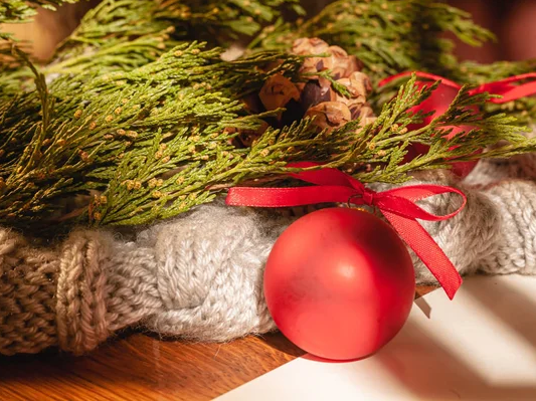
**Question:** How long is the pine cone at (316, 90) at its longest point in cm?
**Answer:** About 6.9 centimeters

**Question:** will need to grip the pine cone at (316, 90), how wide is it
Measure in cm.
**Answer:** About 4.5 centimeters

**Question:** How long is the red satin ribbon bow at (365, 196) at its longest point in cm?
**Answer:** About 10.1 centimeters

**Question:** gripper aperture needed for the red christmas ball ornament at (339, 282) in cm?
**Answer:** About 5.8 centimeters

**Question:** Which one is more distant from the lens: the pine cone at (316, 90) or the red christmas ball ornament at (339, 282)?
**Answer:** The pine cone

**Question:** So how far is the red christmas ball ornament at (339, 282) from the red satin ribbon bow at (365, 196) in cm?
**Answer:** About 5.3 centimeters

